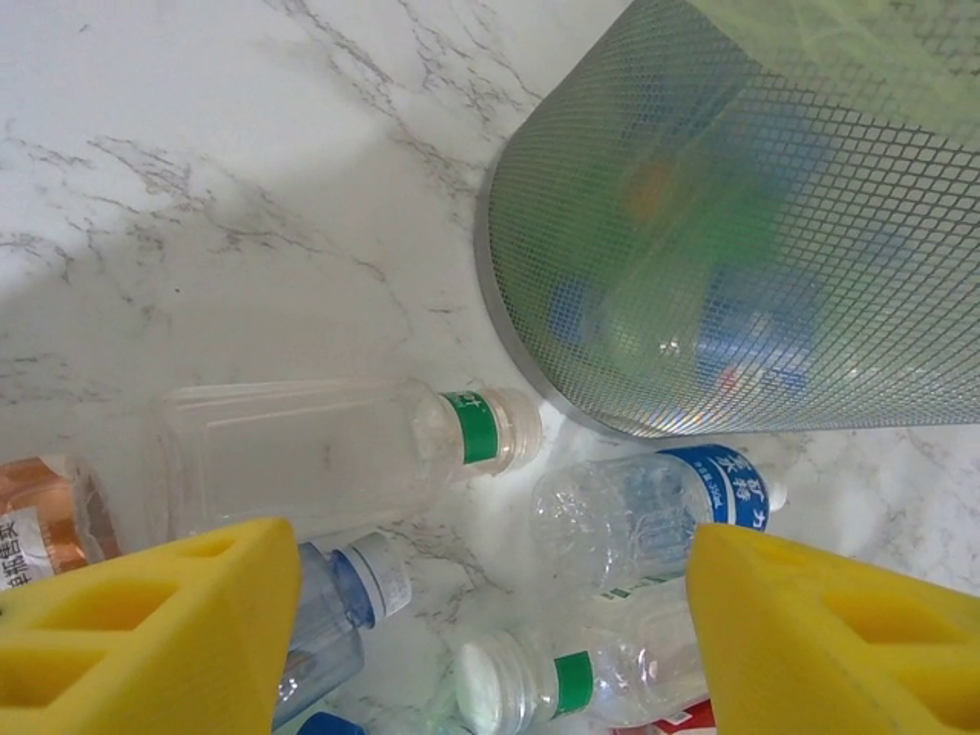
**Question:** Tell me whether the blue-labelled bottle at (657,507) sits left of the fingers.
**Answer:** no

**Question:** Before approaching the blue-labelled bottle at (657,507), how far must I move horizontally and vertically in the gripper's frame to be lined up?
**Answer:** Shift 8.5 centimeters right and 14.6 centimeters down.

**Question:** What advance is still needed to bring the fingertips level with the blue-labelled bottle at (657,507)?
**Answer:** About 16.8 centimeters along the axis.

